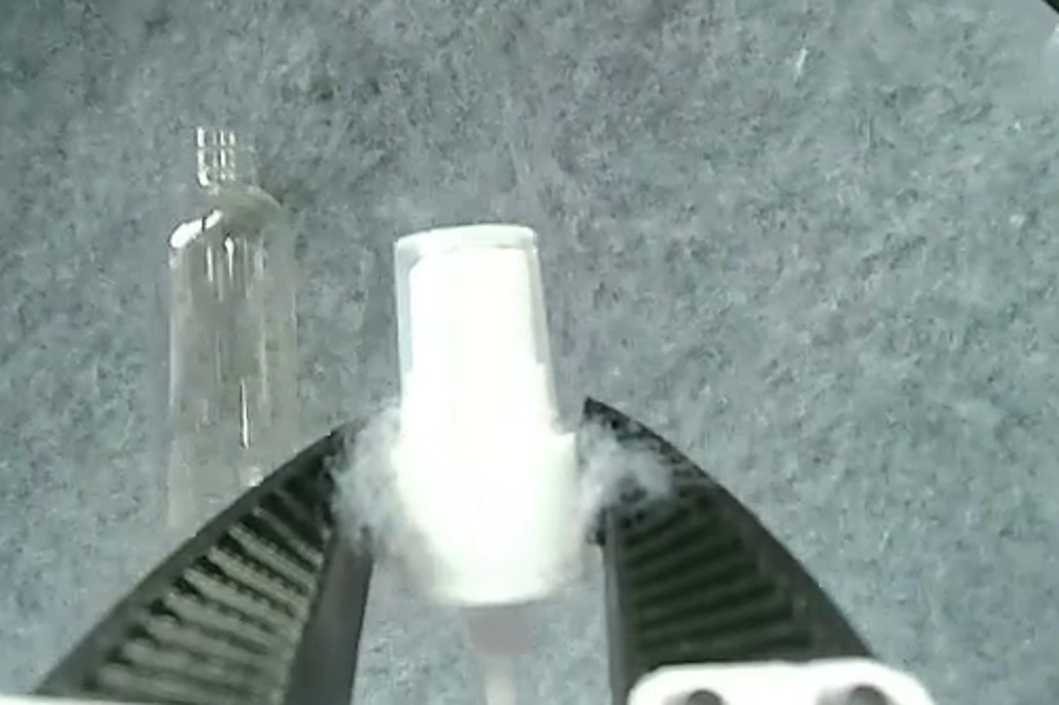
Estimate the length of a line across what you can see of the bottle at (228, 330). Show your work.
Real size ≈ 3.9 cm
Endpoints: (169, 330), (293, 330)
Apparent size = 293 - 169 = 124 px
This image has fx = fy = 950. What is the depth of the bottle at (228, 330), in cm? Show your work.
Distance from the camera = focal length · real size / apparent size = 950 · 3.9 / 124 = 29.9 cm
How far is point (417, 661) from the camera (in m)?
0.288
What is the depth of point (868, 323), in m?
0.259
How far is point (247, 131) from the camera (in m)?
0.284
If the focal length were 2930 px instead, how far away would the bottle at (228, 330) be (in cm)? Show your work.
Distance from the camera = focal length · real size / apparent size = 2930 · 3.9 / 124 = 92.2 cm
